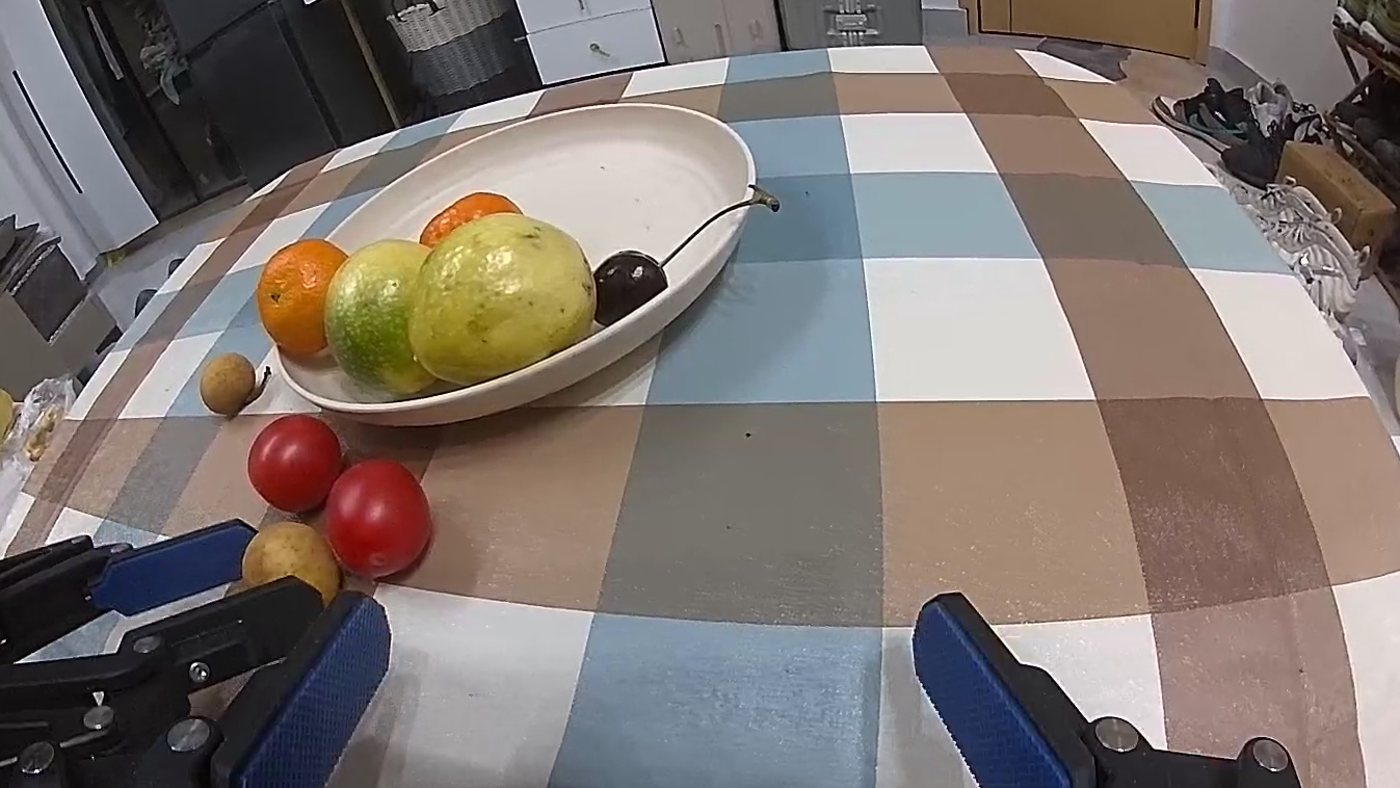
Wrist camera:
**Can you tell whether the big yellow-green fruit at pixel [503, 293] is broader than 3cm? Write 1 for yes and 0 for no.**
1

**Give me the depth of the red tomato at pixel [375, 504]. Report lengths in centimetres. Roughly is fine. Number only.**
17

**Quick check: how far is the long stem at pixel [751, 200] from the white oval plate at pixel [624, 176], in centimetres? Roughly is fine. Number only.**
11

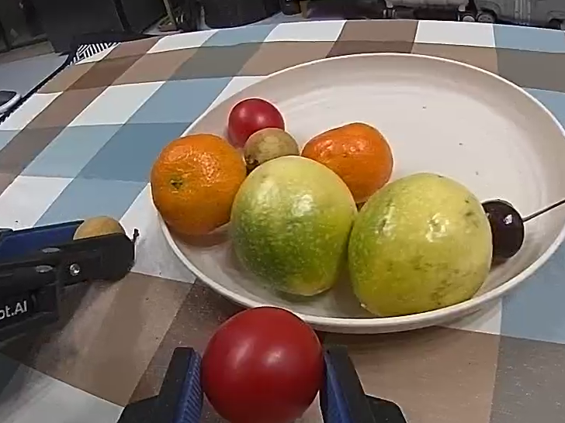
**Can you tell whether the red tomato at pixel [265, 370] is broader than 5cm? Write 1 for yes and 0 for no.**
0

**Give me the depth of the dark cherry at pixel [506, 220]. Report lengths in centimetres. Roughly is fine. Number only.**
18

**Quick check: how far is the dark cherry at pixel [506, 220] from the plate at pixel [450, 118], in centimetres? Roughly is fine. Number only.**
12

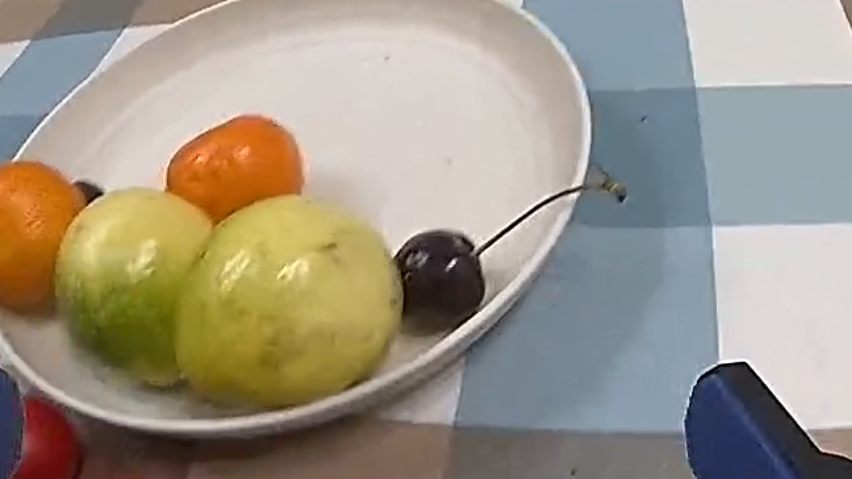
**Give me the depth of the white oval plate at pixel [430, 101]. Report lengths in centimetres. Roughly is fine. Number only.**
30

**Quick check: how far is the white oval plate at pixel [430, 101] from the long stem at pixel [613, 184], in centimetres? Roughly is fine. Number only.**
8

